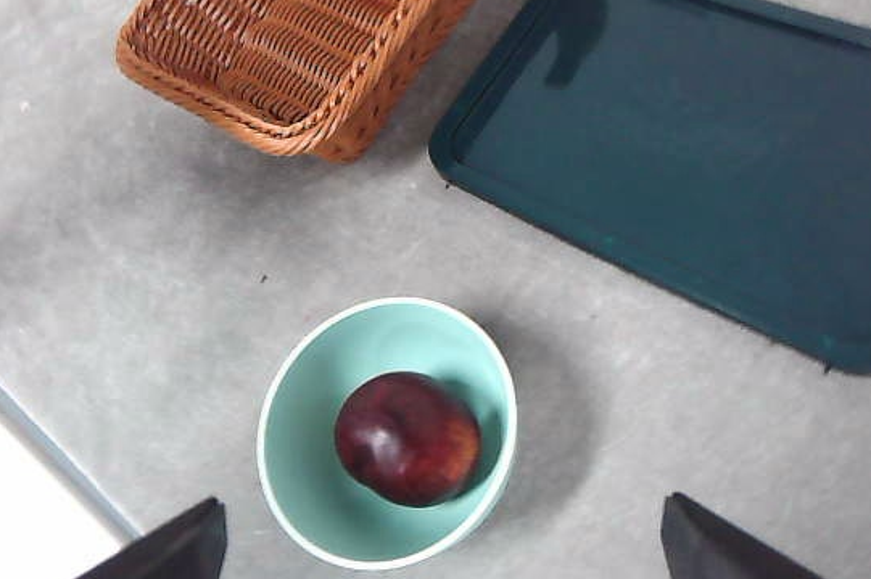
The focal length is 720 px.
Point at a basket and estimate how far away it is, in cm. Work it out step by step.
Location: (297, 57)
Endpoints: (118, 61), (424, 61)
Span in the image = 424 - 118 = 306 px
Physical span ≈ 18.8 cm
Distance from the camera = focal length × physical span / span in the image = 720 × 18.8 / 306 = 44.2 cm
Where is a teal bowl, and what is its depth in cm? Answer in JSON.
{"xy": [351, 528], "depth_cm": 33.1}
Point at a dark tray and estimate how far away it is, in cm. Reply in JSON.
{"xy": [730, 145], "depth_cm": 36.2}
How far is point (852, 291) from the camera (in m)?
0.32
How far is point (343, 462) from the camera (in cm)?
31.8
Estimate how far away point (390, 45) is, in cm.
37.8
